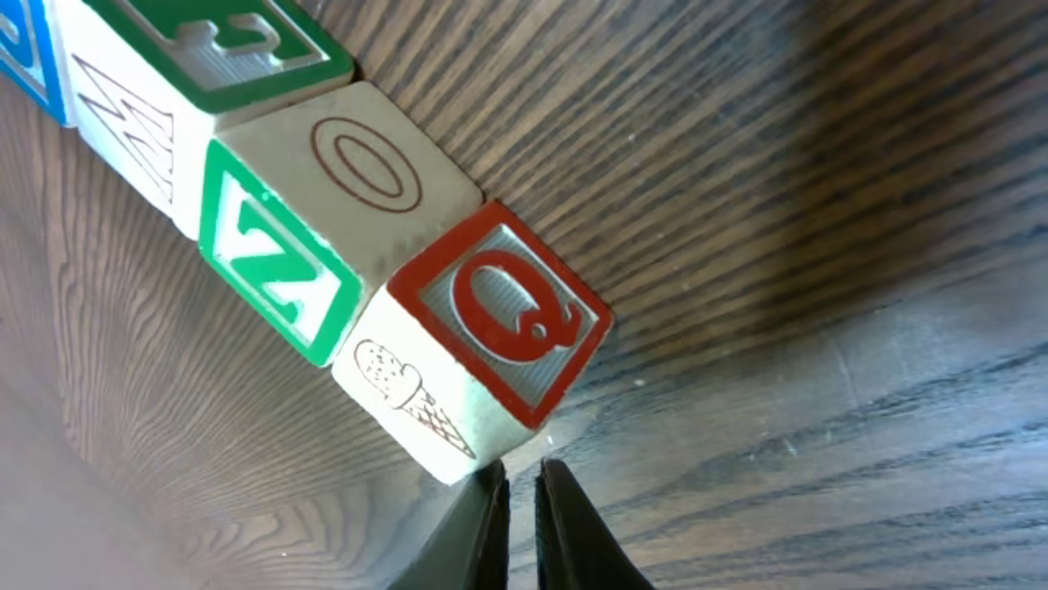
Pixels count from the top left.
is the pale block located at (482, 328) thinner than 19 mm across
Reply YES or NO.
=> NO.
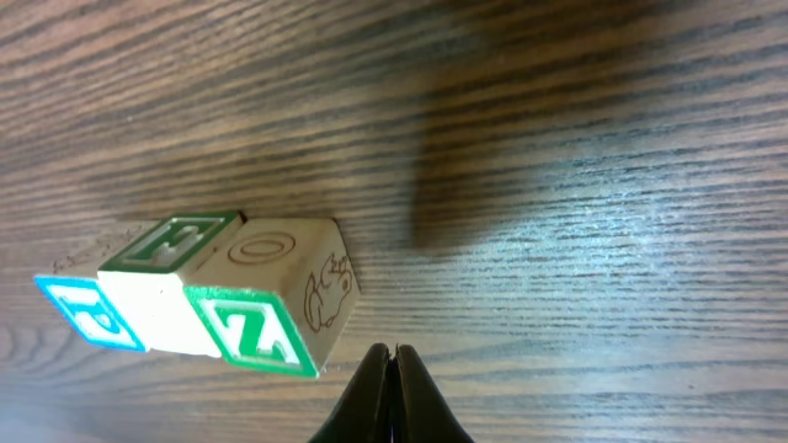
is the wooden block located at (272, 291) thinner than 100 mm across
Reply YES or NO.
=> YES.
